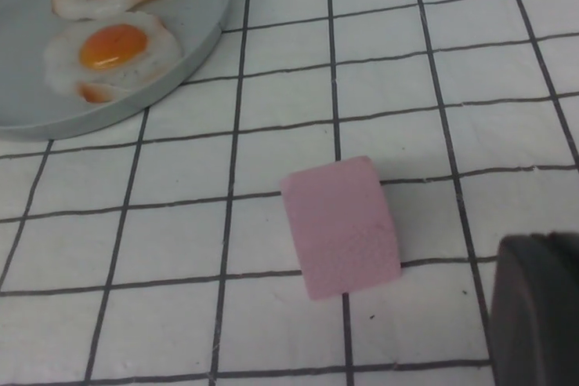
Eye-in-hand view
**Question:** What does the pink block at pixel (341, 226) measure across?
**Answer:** 3.5 cm

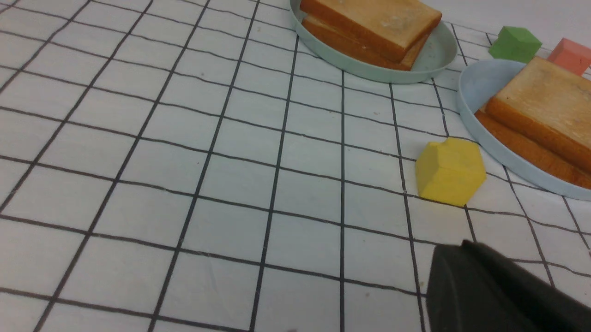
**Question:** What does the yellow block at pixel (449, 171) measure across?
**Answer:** 5.7 cm

